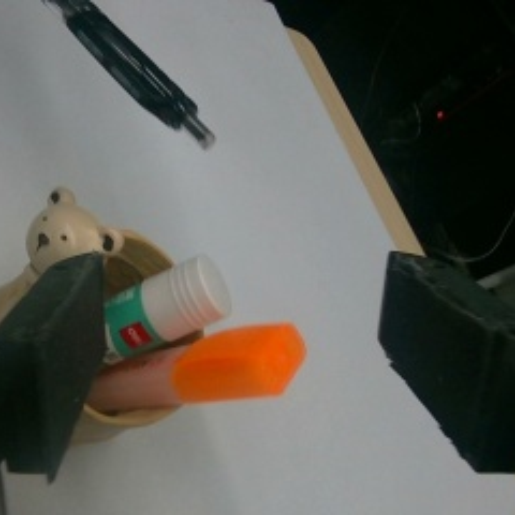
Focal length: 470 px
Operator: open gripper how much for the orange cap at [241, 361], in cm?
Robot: 2.1 centimetres or so.
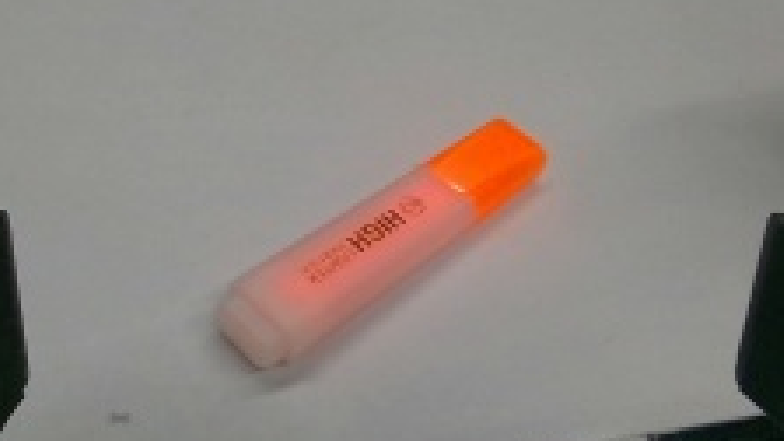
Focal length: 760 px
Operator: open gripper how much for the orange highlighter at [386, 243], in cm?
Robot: 2.3 centimetres or so.
